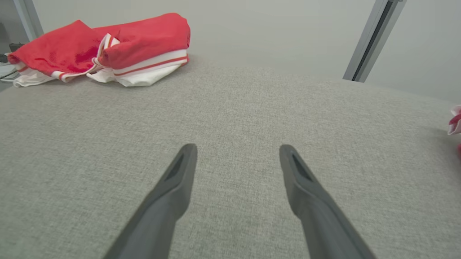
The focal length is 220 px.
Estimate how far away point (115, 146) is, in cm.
18.9
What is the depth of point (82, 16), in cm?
64.8
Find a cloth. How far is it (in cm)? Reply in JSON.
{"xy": [133, 51], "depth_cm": 24.2}
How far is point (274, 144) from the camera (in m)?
0.208
